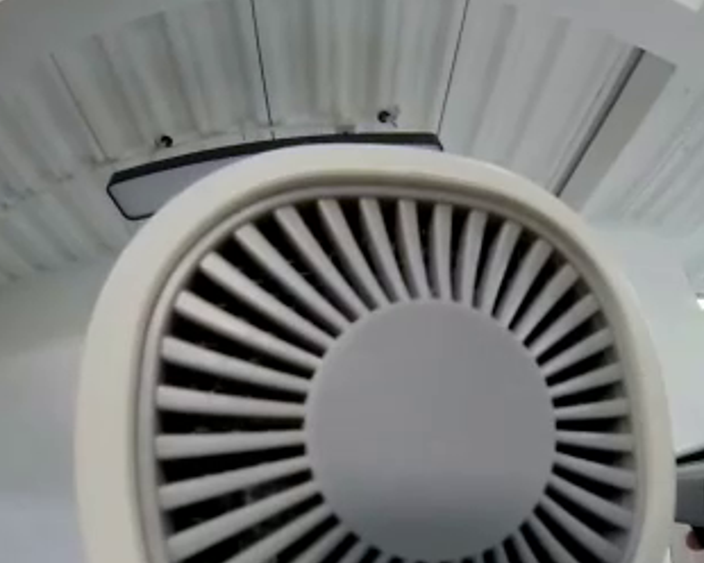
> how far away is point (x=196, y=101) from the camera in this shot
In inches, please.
50.0 in
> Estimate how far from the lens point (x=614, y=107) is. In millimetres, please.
1326 mm
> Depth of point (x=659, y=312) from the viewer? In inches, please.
57.0 in
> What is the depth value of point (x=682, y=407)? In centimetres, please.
113.5 cm
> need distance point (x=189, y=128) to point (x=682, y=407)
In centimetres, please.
248.3 cm
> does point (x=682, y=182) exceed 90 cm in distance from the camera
Yes
